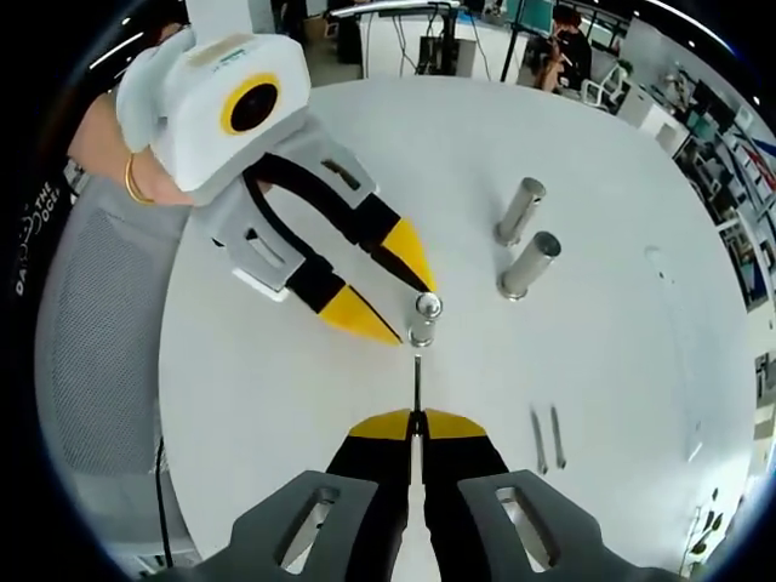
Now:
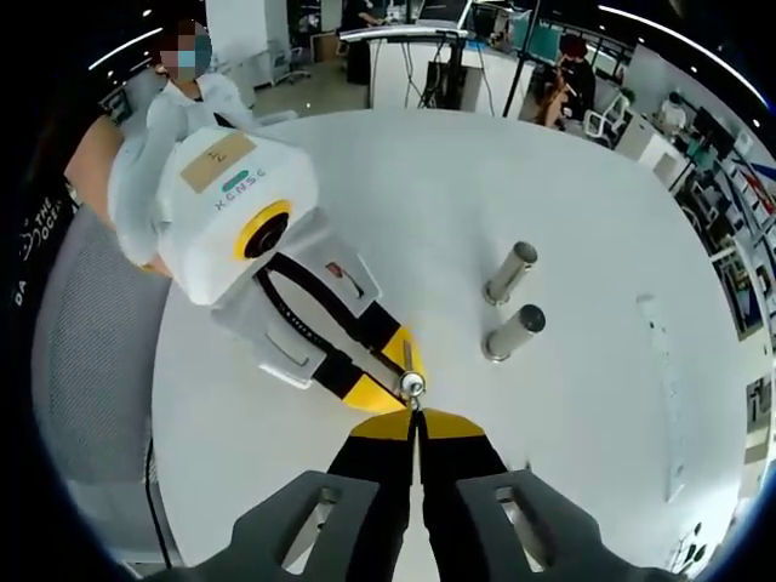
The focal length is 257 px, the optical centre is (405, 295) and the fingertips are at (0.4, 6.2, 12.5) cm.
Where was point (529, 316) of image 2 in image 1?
[544, 242]
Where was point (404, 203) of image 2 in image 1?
[408, 156]
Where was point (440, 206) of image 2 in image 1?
[444, 158]
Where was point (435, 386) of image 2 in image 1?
[451, 324]
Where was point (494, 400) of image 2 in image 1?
[512, 340]
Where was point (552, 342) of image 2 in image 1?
[566, 283]
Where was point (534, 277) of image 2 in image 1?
[543, 221]
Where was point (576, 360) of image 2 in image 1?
[592, 302]
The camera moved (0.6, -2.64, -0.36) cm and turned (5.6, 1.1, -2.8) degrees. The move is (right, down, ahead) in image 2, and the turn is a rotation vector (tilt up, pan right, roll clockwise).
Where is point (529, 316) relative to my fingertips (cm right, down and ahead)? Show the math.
Same point in image 1: (544, 242)
Lens distortion: too large to triangulate
Depth by eye ≈ 14.2 cm
Right of the camera ≈ 7.5 cm
Down from the camera ≈ 1.3 cm
From the fingertips = (right, down, depth) - fingertips = (7.5, 1.3, 14.2) - (0.4, 6.2, 12.5) = (7.1, -4.9, 1.7) cm
Would the fingertips close on that exact spot? no
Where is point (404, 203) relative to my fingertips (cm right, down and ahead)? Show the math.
Same point in image 1: (408, 156)
Lens distortion: too large to triangulate
Depth by eye ≈ 26.8 cm
Right of the camera ≈ -0.1 cm
Down from the camera ≈ -10.1 cm
From the fingertips = (right, down, depth) - fingertips = (-0.1, -10.1, 26.8) - (0.4, 6.2, 12.5) = (-0.5, -16.3, 14.3) cm
Would the fingertips close on that exact spot? no
